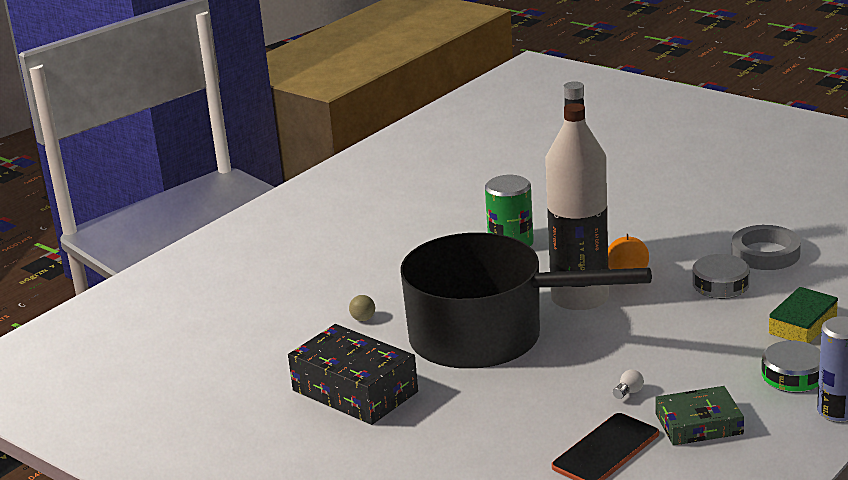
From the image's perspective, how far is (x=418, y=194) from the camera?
264.2 centimetres

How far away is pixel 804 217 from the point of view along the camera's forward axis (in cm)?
246.0

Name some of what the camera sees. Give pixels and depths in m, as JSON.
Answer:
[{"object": "box", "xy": [353, 373], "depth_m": 2.030}, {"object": "phone", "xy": [605, 448], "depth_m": 1.928}]

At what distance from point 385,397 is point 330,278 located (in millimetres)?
405

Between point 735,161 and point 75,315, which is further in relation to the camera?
point 735,161

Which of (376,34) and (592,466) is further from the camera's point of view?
(376,34)

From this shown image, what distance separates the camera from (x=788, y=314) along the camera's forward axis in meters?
2.13

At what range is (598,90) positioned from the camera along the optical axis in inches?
118.03

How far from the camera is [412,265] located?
7.277 feet

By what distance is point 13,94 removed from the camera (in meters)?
4.70

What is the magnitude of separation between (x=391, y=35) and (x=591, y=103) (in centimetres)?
104.3

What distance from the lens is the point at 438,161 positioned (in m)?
2.76

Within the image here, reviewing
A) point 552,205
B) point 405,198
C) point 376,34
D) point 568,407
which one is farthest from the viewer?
point 376,34

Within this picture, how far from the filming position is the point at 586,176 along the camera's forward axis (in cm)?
215.0

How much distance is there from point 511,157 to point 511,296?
695 millimetres

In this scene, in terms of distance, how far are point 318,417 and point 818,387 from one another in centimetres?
66.7

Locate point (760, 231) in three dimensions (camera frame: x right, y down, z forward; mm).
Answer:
(535, -14, 2387)

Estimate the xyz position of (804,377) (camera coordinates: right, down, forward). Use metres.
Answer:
(0.508, 0.184, 2.005)
